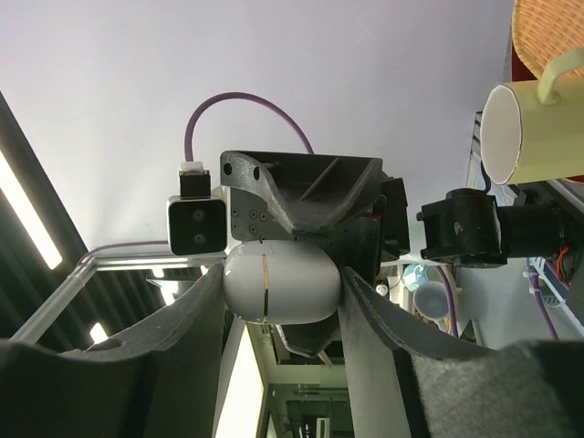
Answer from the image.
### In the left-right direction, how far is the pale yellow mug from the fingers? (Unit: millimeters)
182 right

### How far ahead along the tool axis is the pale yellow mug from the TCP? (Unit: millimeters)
141

